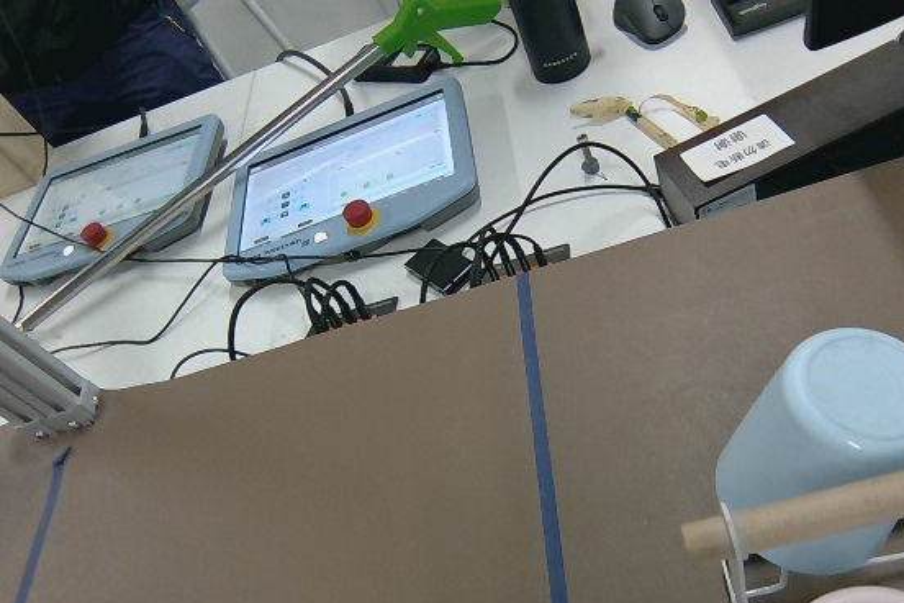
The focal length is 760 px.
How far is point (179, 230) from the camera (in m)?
0.926
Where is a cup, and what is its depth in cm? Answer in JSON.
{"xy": [854, 408], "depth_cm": 26.1}
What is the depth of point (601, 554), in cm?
42.9
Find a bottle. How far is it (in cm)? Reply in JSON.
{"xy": [547, 23], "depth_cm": 82.4}
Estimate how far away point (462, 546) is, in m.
0.460
